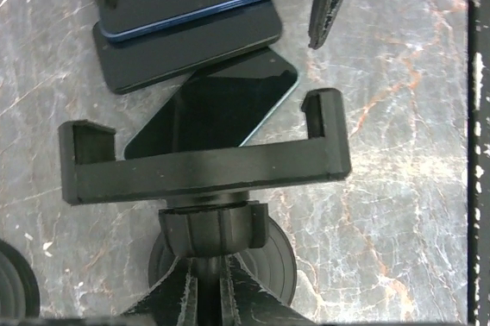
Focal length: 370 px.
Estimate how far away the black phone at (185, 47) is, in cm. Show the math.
Actual span: about 14.5 cm
Edge pixels: (99, 59), (279, 35)
Span in pixels = sqrt((279 - 99)^2 + (59 - 35)^2) = 182 px
Distance = focal length * actual span / span in pixels = 370 * 14.5 / 182 = 29.5 cm
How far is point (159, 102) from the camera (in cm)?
30.7
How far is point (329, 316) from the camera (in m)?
0.28
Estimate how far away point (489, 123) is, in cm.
28.9
